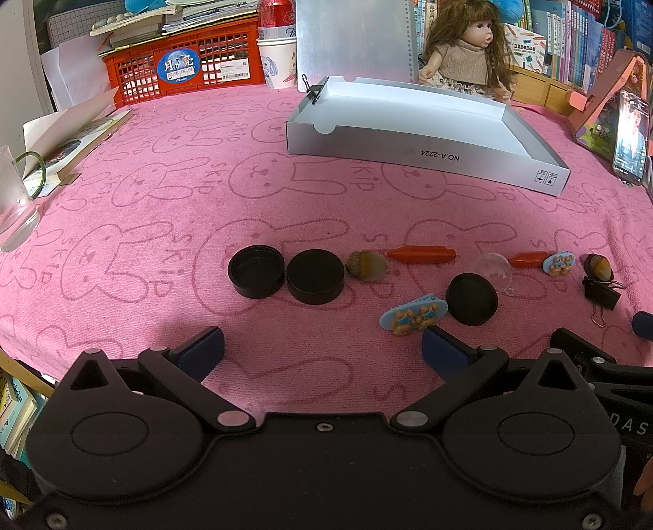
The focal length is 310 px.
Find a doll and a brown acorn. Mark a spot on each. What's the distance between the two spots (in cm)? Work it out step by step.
Doll: pixel (465, 52), depth ≈ 41.9 cm
Brown acorn: pixel (366, 266), depth ≈ 17.5 cm
Offset across the image ≈ 44.4 cm
Depth offset = 41.9 - 17.5 = 24.4 cm
Total distance = √(offset across the image² + depth offset²) = √(44.4² + 24.4²) = 50.7 cm
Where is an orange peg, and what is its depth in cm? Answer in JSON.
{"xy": [409, 255], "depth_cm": 18.8}
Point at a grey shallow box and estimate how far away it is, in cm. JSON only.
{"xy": [404, 124], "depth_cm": 35.3}
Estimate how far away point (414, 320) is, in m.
0.15
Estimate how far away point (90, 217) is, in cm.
23.2
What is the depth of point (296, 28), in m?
0.42
